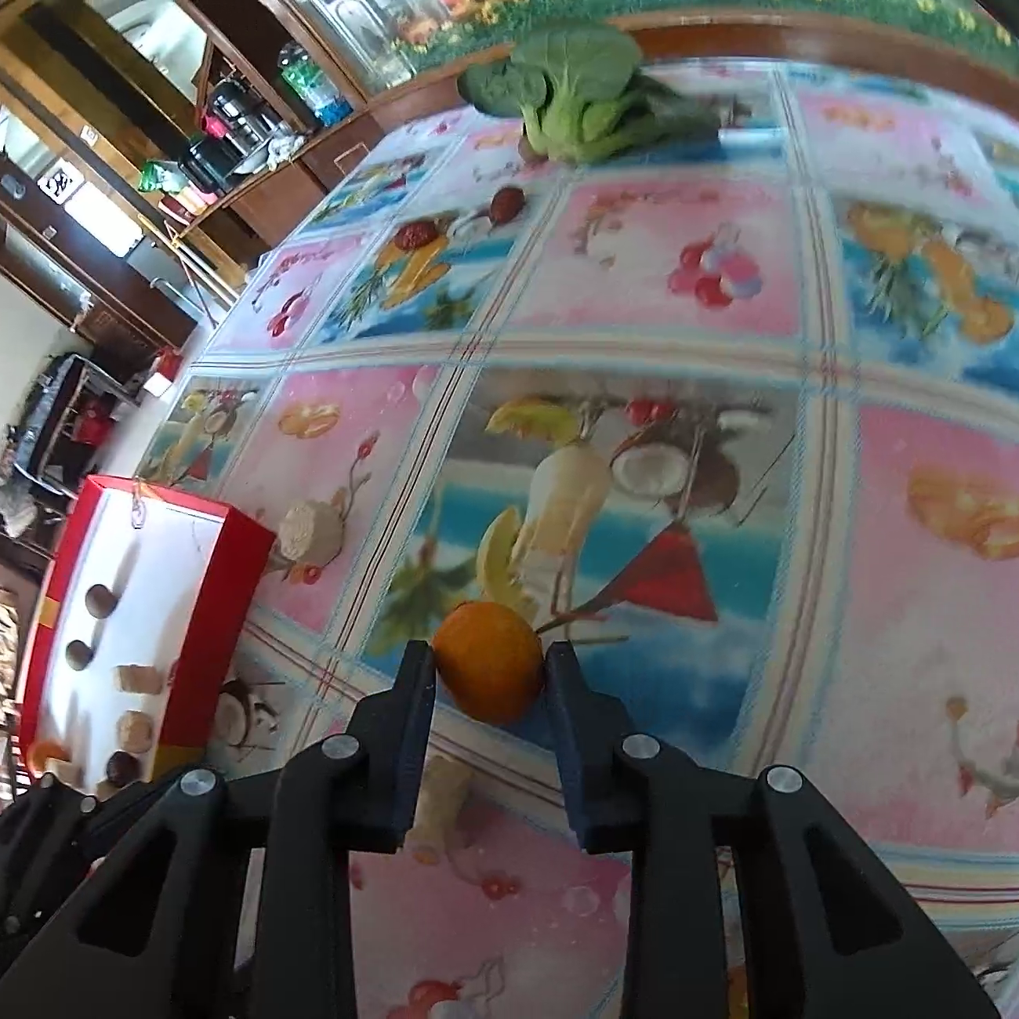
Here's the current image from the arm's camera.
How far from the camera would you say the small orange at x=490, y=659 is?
111 mm
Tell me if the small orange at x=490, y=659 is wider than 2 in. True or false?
False
